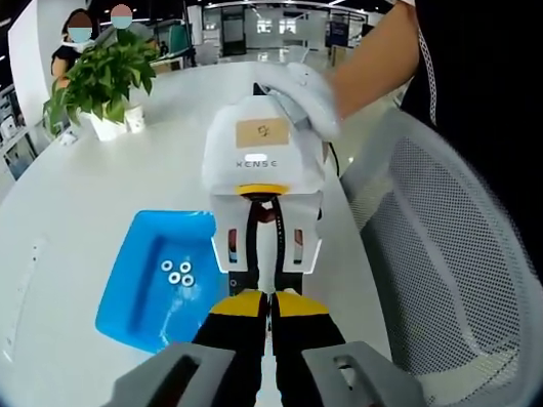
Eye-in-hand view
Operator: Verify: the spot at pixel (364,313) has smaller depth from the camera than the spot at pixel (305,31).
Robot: Yep
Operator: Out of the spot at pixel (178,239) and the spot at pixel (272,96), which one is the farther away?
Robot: The spot at pixel (178,239)
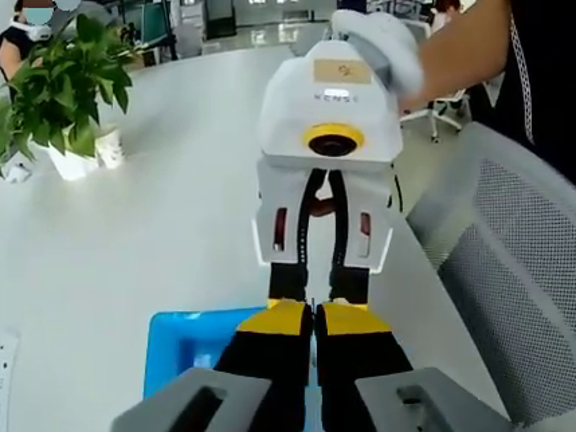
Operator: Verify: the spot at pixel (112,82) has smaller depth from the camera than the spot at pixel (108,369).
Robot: Nope
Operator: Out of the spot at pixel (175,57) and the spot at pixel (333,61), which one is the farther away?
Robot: The spot at pixel (175,57)
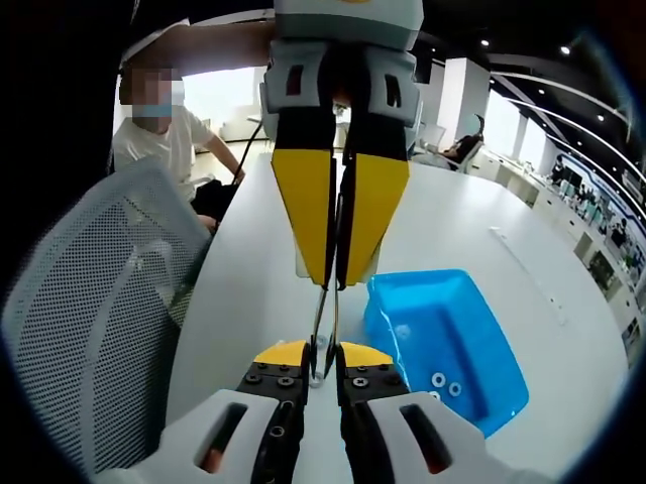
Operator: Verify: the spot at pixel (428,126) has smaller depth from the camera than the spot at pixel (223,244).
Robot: Nope
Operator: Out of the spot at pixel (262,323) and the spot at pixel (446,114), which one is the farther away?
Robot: The spot at pixel (446,114)
